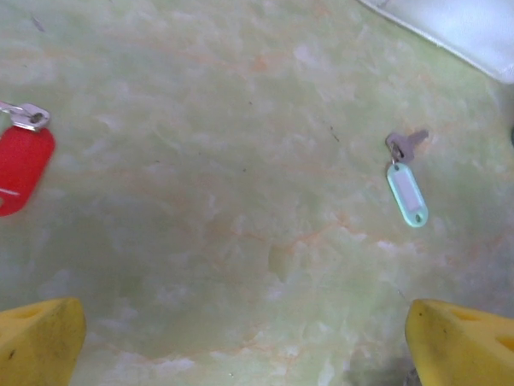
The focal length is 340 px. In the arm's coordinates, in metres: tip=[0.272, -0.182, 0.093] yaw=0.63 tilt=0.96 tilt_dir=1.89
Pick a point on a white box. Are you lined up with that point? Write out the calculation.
White box: pixel (454, 14)
Where the gripper would land if lowered vertically: (178, 306)
Offset right in the image ≈ 0.214 m
Offset up in the image ≈ 0.249 m
Image right, in the arm's axes = (cos(yaw), sin(yaw)) = (cos(0.63), sin(0.63)) = (0.808, 0.589)
Image up, in the arm's axes = (-sin(yaw), cos(yaw)) = (-0.589, 0.808)
Move = offset right × image right + offset up × image up = 0.214 × (0.808, 0.589) + 0.249 × (-0.589, 0.808) = (0.026, 0.327) m
Goal = tip + move = (0.272, -0.182) + (0.026, 0.327) = (0.298, 0.145) m
Length of the move = √(0.026² + 0.327²) = 0.328 m
Lined up (within 0.02 m)? 0.328 ≥ 0.02, so no
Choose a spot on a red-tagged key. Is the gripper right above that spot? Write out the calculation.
Red-tagged key: pixel (10, 169)
Where the gripper would land if lowered vertically: (178, 306)
Offset right in the image ≈ -0.081 m
Offset up in the image ≈ 0.053 m
Image right, in the arm's axes = (cos(yaw), sin(yaw)) = (cos(0.63), sin(0.63)) = (0.808, 0.589)
Image up, in the arm's axes = (-sin(yaw), cos(yaw)) = (-0.589, 0.808)
Move = offset right × image right + offset up × image up = -0.081 × (0.808, 0.589) + 0.053 × (-0.589, 0.808) = (-0.097, -0.005) m
Goal = tip + move = (0.272, -0.182) + (-0.097, -0.005) = (0.175, -0.187) m
Length of the move = √((-0.097)² + (-0.005)²) = 0.097 m
Lined up (within 0.02 m)? 0.097 ≥ 0.02, so no
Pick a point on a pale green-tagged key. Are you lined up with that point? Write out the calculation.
Pale green-tagged key: pixel (407, 190)
Where the gripper would land if lowered vertically: (178, 306)
Offset right in the image ≈ 0.158 m
Offset up in the image ≈ 0.085 m
Image right, in the arm's axes = (cos(yaw), sin(yaw)) = (cos(0.63), sin(0.63)) = (0.808, 0.589)
Image up, in the arm's axes = (-sin(yaw), cos(yaw)) = (-0.589, 0.808)
Move = offset right × image right + offset up × image up = 0.158 × (0.808, 0.589) + 0.085 × (-0.589, 0.808) = (0.078, 0.162) m
Goal = tip + move = (0.272, -0.182) + (0.078, 0.162) = (0.350, -0.020) m
Length of the move = √(0.078² + 0.162²) = 0.180 m
Lined up (within 0.02 m)? 0.180 ≥ 0.02, so no
